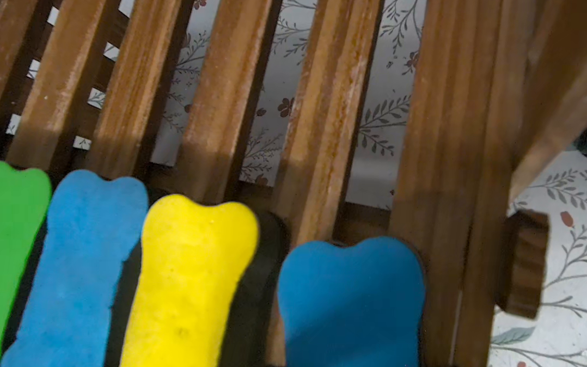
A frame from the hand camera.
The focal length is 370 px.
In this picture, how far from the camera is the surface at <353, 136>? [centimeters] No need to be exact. 12 cm
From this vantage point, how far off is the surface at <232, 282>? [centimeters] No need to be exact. 11 cm
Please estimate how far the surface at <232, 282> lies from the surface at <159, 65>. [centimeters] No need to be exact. 9 cm
